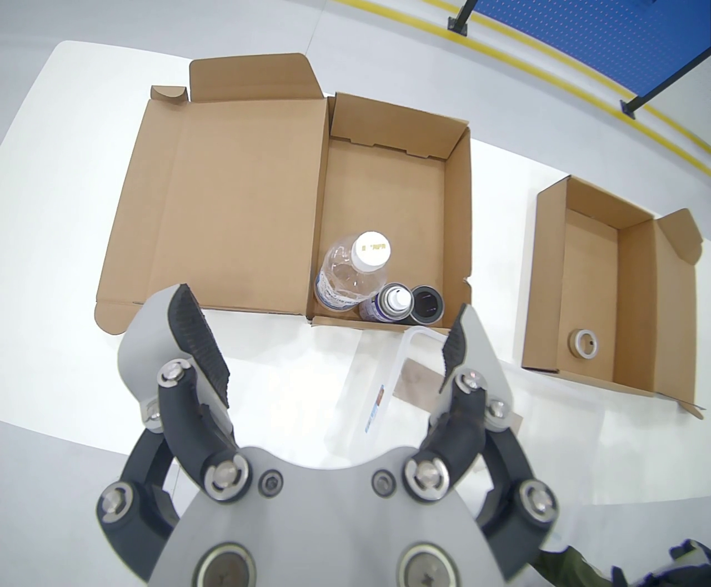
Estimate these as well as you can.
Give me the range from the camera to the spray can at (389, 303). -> 11.6in
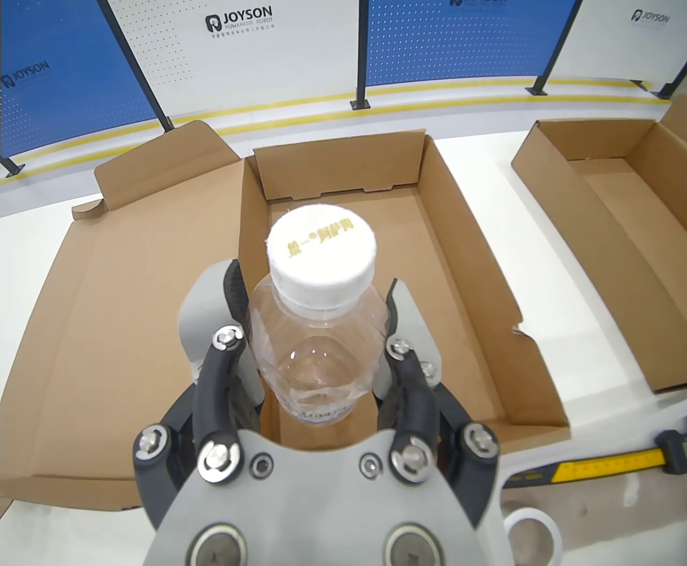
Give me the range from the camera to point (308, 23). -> 58.9in
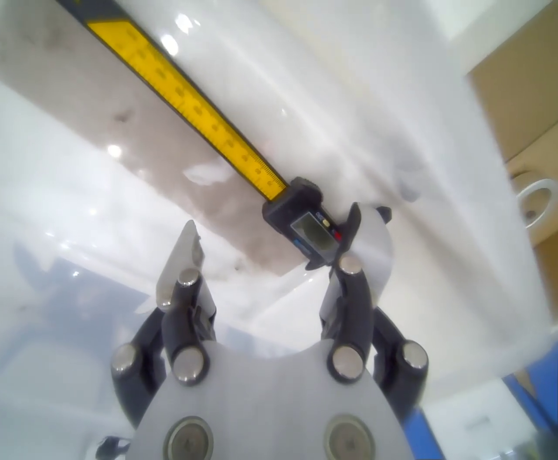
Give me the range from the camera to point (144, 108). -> 3.9in
